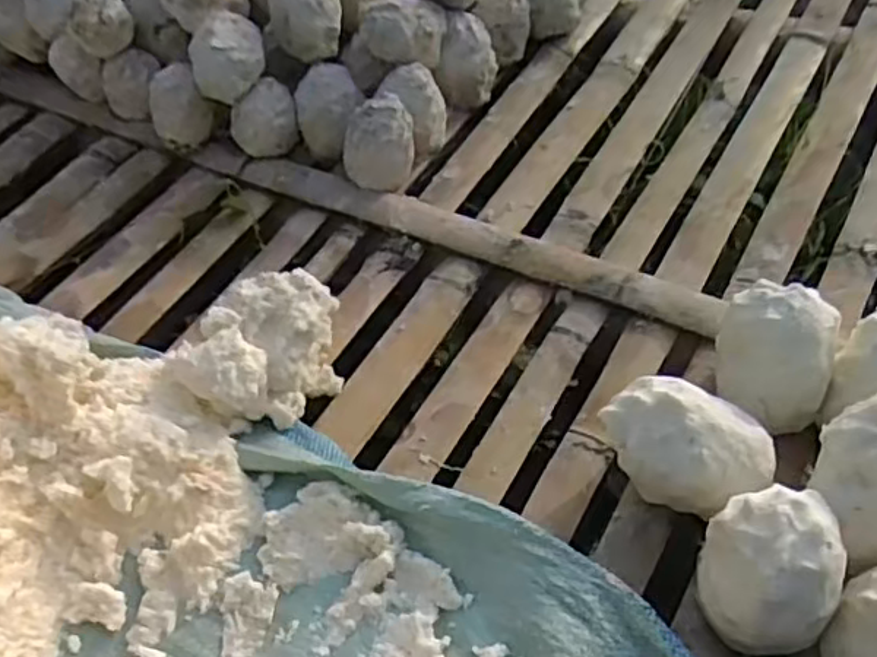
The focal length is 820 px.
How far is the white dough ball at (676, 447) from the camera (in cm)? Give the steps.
Edge pixels: (602, 440), (773, 440)
Real span ≈ 11.9 cm
Span in pixels = 773 - 602 = 171 px
Depth = focal length × real span / span in pixels = 820 × 11.9 / 171 = 57.1 cm
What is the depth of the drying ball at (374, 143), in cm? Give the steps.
Edge pixels: (378, 94), (378, 192)
Real span ≈ 9.3 cm
Span in pixels = 192 - 94 = 98 px
Depth = focal length × real span / span in pixels = 820 × 9.3 / 98 = 77.8 cm
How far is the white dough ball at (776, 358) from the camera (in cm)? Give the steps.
Edge pixels: (774, 282), (774, 436)
Real span ≈ 11.3 cm
Span in pixels = 436 - 282 = 154 px
Depth = focal length × real span / span in pixels = 820 × 11.3 / 154 = 60.2 cm
